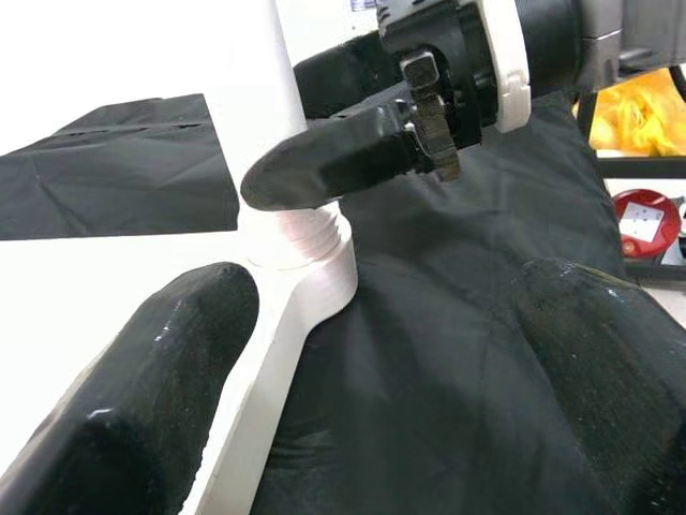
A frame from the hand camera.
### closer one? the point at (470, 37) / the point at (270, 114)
the point at (470, 37)

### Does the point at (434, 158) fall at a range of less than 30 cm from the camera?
yes

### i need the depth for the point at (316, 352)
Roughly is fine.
23 cm

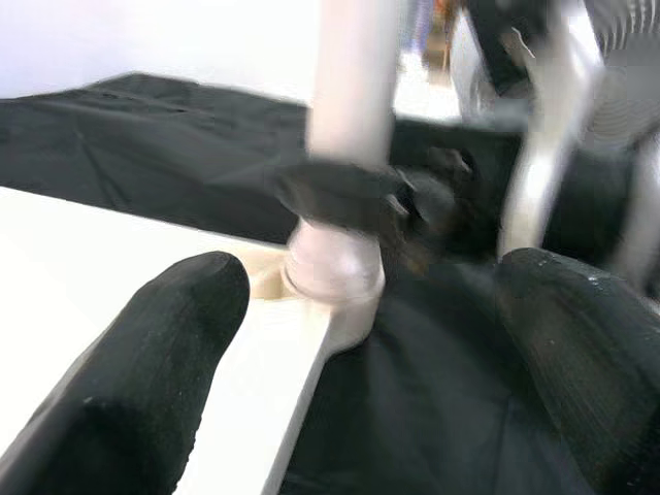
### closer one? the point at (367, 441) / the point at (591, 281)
the point at (591, 281)

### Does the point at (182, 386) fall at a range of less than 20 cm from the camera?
yes

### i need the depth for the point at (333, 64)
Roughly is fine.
19 cm

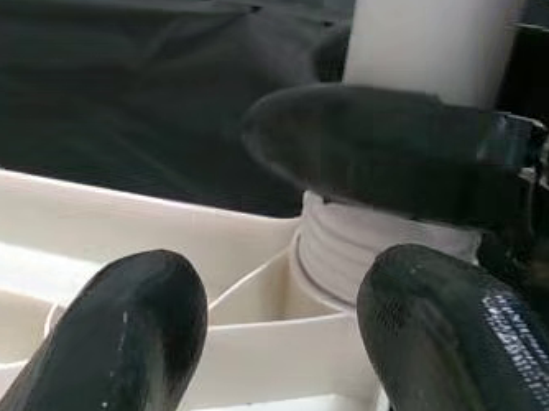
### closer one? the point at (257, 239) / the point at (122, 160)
the point at (257, 239)

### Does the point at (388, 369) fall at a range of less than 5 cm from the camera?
no

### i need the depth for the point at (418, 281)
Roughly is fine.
8 cm

